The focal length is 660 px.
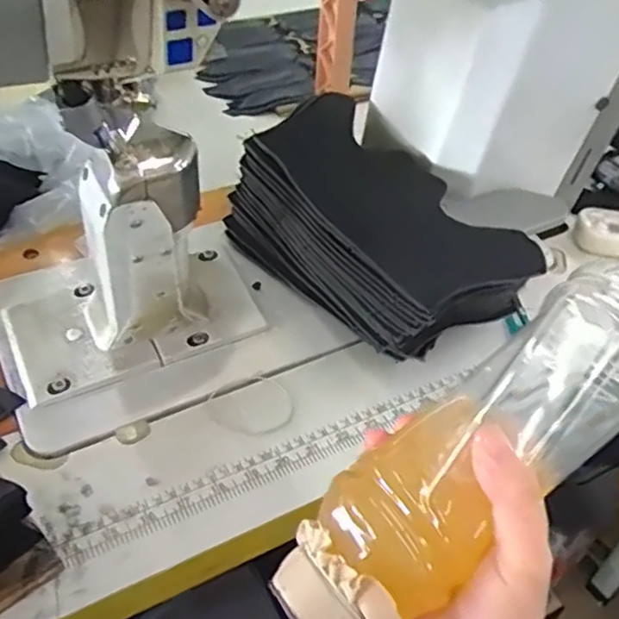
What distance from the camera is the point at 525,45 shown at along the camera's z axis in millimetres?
461

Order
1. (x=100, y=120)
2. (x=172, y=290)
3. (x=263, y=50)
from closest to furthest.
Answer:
1. (x=100, y=120)
2. (x=172, y=290)
3. (x=263, y=50)

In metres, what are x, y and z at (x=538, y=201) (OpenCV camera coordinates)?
(0.196, -0.093, 0.567)

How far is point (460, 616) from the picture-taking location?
26.8 cm

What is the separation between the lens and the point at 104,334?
516mm

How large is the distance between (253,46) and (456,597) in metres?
0.921

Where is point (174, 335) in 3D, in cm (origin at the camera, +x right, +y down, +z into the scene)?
(-11.0, 2.1, 54.0)

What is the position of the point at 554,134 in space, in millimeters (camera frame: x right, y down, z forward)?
(213, -152, 573)

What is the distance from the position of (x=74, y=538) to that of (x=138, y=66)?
297 millimetres

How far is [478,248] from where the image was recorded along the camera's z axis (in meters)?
0.511

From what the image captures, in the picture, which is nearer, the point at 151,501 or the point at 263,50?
the point at 151,501

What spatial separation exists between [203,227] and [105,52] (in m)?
0.299

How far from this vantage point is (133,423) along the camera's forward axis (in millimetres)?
498

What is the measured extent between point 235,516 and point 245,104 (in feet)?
2.005

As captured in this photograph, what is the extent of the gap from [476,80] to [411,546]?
354 mm

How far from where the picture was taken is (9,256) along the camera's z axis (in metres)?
0.583

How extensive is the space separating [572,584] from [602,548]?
10.2 centimetres

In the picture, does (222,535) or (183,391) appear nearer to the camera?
(222,535)

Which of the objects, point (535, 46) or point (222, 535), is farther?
point (535, 46)

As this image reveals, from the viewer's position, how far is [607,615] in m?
1.186

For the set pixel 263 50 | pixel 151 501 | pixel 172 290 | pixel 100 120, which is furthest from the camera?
pixel 263 50

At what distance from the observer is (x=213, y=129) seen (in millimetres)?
953

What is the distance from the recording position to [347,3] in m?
0.768
